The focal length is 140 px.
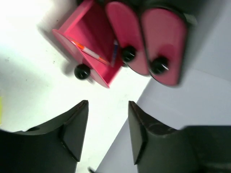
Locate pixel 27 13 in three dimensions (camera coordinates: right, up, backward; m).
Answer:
(-0.114, 0.100, -0.188)

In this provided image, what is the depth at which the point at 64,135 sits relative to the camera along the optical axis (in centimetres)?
8.0

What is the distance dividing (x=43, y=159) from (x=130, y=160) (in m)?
0.685

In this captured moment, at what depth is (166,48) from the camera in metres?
0.192

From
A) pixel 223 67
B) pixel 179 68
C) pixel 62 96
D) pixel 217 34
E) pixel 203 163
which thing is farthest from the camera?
pixel 223 67

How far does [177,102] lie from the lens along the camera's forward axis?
684mm

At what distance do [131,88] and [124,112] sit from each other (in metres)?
0.120

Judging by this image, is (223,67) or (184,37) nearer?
(184,37)

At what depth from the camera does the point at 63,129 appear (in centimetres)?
7.8

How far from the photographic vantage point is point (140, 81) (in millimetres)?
638

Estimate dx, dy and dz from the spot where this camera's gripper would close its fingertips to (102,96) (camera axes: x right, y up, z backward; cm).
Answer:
(-2.6, -0.9, -27.8)

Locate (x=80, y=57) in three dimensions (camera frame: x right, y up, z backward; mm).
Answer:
(-54, 52, -238)

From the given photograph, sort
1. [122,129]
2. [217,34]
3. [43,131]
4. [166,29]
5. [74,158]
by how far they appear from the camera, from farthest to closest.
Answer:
[122,129] → [217,34] → [166,29] → [74,158] → [43,131]

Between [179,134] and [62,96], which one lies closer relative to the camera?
[179,134]

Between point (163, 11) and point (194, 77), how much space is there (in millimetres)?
658

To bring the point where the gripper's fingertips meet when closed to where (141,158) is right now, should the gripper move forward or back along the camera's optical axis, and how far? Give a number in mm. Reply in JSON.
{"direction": "back", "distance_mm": 72}

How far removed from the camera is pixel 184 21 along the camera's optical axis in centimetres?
14.4

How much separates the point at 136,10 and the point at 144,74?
169 mm

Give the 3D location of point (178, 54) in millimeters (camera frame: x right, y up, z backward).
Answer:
(90, 45, -192)

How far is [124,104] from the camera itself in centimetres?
59.4

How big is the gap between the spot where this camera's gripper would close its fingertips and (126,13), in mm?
118

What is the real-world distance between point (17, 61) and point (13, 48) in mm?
20

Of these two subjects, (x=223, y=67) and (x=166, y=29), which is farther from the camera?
(x=223, y=67)

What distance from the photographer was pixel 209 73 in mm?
657

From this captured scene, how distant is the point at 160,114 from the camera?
0.694m

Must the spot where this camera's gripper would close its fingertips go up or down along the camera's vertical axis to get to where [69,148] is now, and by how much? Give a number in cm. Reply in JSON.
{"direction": "down", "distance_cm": 2.1}

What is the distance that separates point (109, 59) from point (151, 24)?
0.185m
